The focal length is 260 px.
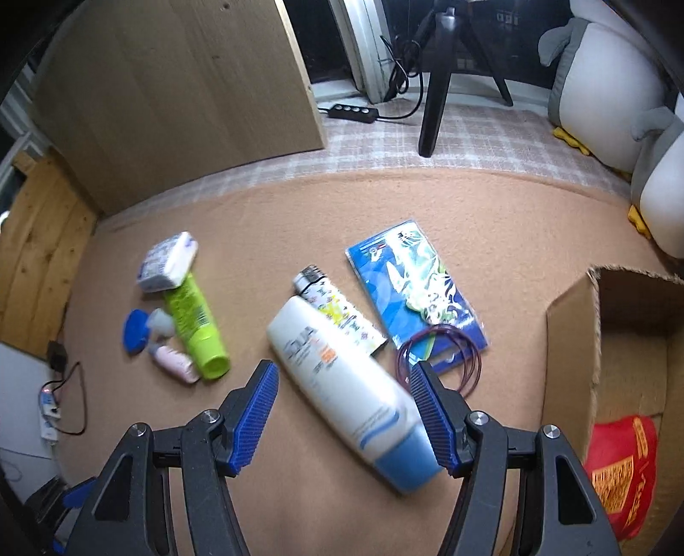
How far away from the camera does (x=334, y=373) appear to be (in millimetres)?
147

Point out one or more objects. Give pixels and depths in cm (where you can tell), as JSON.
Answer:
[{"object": "small patterned tube", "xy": [337, 316], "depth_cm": 17.9}, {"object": "power strip", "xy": [350, 112], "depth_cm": 27.5}, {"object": "red pouch", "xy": [620, 466]}, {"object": "tripod", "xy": [436, 85], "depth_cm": 17.8}, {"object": "blue cap", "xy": [409, 459], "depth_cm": 11.9}, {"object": "blue packet", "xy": [410, 299], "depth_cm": 17.3}]

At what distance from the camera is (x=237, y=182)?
0.288 m

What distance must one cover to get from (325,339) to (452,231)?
0.420 feet

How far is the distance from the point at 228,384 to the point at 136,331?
148 mm

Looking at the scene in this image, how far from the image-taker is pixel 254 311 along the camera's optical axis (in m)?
0.209

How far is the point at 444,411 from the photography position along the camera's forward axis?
0.257ft

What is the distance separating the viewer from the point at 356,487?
142 millimetres

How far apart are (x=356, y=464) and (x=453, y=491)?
0.069 m

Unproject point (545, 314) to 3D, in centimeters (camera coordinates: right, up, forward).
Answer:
(14.6, -1.3, 14.9)

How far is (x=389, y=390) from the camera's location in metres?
0.137

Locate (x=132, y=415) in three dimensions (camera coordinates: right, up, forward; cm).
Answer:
(-24.1, -13.5, 20.6)

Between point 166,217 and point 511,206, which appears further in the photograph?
point 166,217

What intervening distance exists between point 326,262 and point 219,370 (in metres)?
0.122

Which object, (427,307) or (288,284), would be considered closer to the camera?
(427,307)

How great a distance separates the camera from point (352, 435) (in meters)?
0.135

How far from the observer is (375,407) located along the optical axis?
133mm

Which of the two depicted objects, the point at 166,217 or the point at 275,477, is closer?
the point at 275,477
